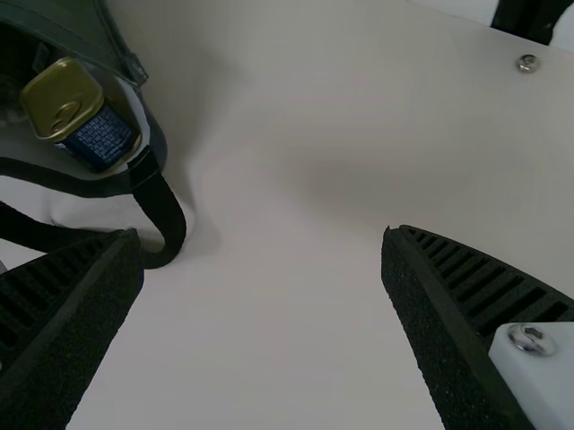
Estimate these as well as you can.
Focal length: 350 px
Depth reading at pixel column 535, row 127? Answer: About 22.2 cm.
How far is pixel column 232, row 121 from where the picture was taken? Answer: About 28.4 cm.
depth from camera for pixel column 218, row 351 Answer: About 23.3 cm.
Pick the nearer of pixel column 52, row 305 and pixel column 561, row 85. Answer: Pixel column 52, row 305.
